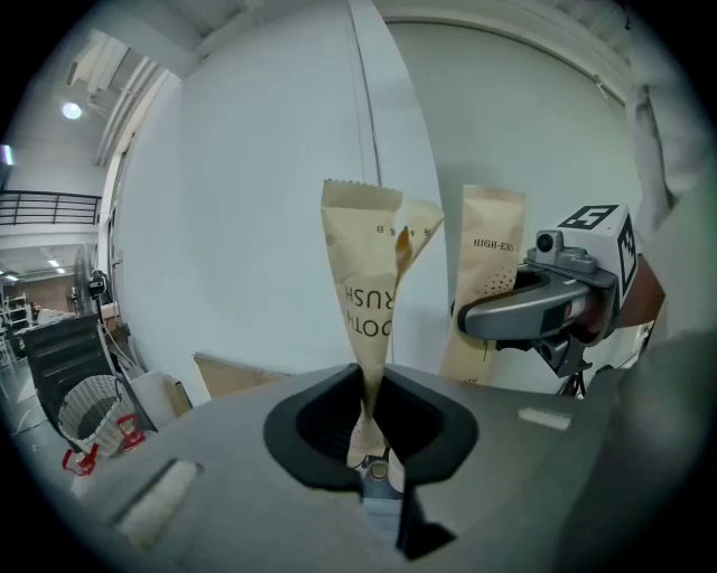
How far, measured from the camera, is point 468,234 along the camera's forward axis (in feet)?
0.33

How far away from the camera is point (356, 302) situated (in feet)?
0.29

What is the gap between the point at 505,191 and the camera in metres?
0.09

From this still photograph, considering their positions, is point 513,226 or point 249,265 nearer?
point 513,226

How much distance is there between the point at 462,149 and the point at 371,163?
381 mm

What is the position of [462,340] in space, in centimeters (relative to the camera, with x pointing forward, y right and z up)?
(11.7, 8.0, -4.5)

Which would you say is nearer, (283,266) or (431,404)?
(431,404)

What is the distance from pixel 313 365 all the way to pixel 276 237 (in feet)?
0.92

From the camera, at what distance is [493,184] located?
39.2 centimetres

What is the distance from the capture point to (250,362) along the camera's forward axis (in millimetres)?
375

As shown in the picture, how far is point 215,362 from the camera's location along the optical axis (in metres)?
0.37

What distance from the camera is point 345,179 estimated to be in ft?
0.91

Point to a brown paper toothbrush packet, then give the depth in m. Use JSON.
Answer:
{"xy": [364, 291], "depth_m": 0.085}

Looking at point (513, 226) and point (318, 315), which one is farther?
point (318, 315)

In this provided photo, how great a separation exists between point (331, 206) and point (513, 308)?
128mm

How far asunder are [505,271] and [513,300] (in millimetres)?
21

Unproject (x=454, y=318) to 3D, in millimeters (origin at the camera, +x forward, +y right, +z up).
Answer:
(116, 71, -26)

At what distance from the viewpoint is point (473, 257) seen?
0.336 feet
